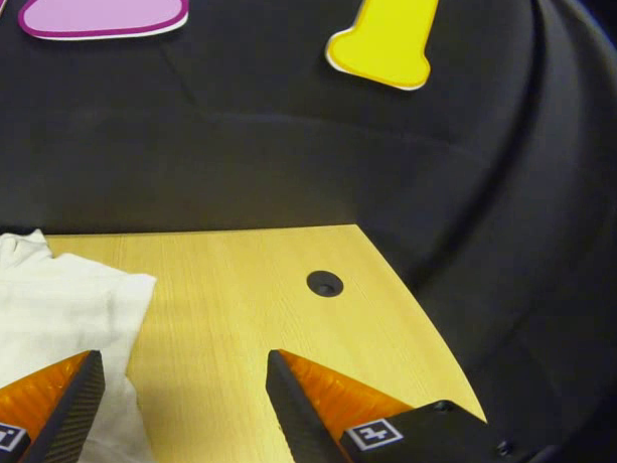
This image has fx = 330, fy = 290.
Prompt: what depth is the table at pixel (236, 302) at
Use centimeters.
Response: Roughly 38.1 centimeters.

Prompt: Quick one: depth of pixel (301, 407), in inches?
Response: Roughly 4.0 inches.

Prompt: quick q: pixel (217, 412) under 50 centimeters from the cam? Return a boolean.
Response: True

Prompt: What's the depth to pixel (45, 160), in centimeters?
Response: Roughly 26.4 centimeters.

